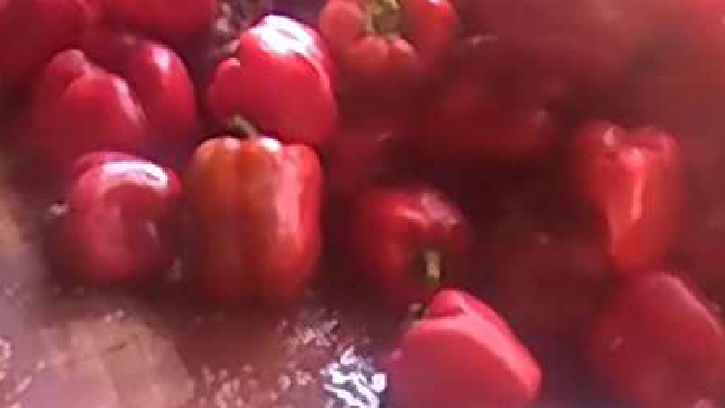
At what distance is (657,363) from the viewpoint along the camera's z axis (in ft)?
2.106

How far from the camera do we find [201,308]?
675 millimetres

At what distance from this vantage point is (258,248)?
0.653 m

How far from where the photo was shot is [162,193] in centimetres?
67.7

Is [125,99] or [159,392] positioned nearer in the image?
[159,392]

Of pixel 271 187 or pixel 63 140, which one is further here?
pixel 63 140

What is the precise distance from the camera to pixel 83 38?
0.751 m

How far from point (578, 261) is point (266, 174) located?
0.585 feet

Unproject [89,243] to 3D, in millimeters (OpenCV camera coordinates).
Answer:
(-158, 23, 664)

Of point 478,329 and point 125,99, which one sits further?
point 125,99

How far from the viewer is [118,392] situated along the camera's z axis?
0.640m

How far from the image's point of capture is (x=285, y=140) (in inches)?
26.81

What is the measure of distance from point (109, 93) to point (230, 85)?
0.272 feet

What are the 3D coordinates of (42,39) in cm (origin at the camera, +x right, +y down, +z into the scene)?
(-21.4, -11.0, 76.7)

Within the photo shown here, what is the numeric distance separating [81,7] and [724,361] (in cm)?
44.7

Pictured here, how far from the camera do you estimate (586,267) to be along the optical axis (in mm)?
653

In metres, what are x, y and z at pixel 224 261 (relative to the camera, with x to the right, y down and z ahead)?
(-0.079, 0.033, 0.661)

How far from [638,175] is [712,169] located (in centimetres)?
8.3

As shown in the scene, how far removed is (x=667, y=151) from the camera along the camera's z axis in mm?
639

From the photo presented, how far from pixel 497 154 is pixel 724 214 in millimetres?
133

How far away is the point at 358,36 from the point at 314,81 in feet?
0.150
